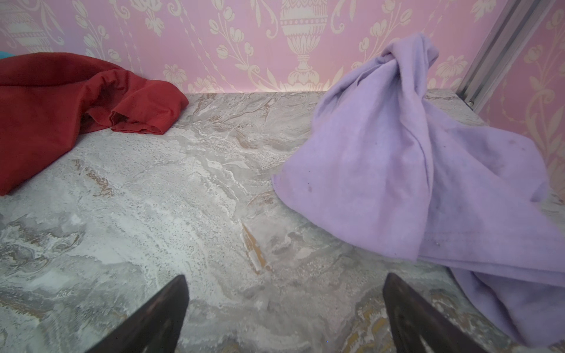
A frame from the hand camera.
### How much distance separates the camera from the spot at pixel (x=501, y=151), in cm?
17.6 cm

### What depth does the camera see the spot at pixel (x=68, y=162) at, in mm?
291 mm

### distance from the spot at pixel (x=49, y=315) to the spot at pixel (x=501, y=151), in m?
0.408 m

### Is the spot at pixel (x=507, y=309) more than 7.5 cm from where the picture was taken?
yes

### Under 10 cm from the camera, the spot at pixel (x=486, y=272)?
no

